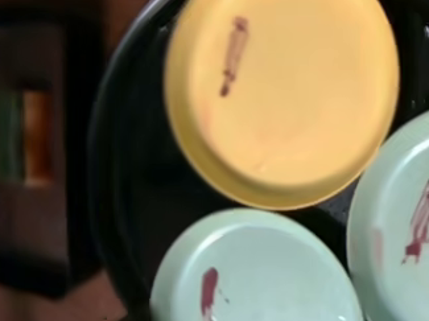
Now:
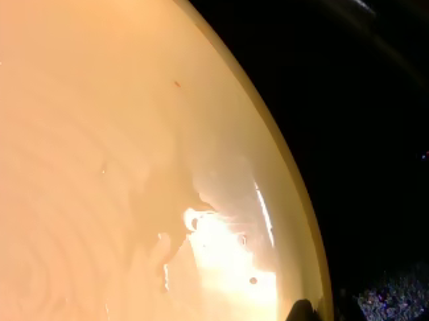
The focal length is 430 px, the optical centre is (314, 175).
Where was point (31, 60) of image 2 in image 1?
[311, 21]
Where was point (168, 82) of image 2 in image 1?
[353, 23]
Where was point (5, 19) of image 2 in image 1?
[306, 10]
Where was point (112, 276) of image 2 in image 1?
[328, 89]
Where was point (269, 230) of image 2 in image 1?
[382, 64]
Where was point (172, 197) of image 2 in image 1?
[351, 58]
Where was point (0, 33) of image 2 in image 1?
[303, 14]
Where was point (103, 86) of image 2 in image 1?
[333, 26]
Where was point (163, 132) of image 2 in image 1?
[350, 38]
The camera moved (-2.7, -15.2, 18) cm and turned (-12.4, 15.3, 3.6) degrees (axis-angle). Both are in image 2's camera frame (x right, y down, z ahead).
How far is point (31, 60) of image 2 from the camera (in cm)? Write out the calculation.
Match in image 1: (311, 21)
Lens distortion: small
With the camera's turn undone = (311, 21) rotated by (12.4, -15.3, -3.6) degrees = (171, -101)
Shift in y = -101 - 60 = -161 px
Pixels from centre = -101 - 175 = -276 px
Depth = (focal length * move down - pixels from centre * move ahead) / shift = (430 * (-15.2) - (-276) * 18) / (-161) = (-6536 - (-4968)) / (-161) = -1568 / (-161) = 9.7 cm
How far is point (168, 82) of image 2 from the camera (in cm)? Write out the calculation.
Match in image 1: (353, 23)
Lens distortion: small
With the camera's turn undone = (353, 23) rotated by (12.4, -15.3, -3.6) degrees = (221, -95)
Shift in y = -95 - 82 = -177 px
Pixels from centre = -95 - 175 = -270 px
Depth = (focal length * move down - pixels from centre * move ahead) / shift = (430 * (-15.2) - (-270) * 18) / (-177) = (-6536 - (-4860)) / (-177) = -1676 / (-177) = 9.5 cm
